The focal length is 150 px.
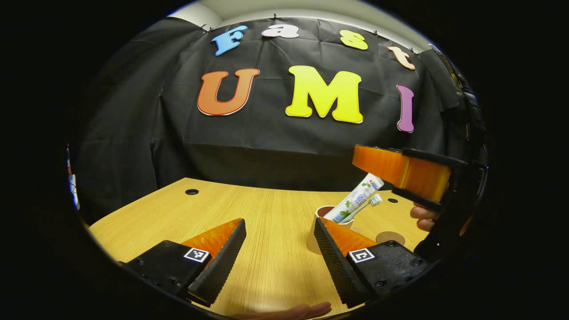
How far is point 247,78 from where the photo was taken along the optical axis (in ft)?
1.72

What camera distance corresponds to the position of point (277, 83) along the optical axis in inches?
20.91

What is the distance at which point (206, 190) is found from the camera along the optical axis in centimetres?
47.6

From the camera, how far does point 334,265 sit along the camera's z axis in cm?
7.2

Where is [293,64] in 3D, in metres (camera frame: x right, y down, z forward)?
(0.050, -0.527, 0.509)

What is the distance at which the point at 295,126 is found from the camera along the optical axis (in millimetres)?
551

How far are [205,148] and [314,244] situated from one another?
57.0 cm

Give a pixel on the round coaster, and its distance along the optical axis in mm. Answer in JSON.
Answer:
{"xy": [390, 237], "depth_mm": 229}

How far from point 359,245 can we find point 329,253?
2.6 centimetres

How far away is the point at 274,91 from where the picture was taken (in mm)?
536

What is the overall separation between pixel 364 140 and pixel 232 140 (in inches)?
22.27

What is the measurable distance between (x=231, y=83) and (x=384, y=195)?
931 millimetres

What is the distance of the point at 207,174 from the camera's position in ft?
1.92

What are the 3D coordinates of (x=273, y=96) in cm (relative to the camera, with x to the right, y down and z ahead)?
(-3.9, -32.6, 53.8)

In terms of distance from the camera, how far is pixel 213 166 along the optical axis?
57.7cm

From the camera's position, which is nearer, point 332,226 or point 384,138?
point 332,226

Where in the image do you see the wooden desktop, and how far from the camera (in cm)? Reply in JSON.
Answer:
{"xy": [249, 218], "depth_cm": 33.5}

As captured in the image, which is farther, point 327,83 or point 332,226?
point 327,83

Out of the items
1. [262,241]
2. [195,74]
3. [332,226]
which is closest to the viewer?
[332,226]
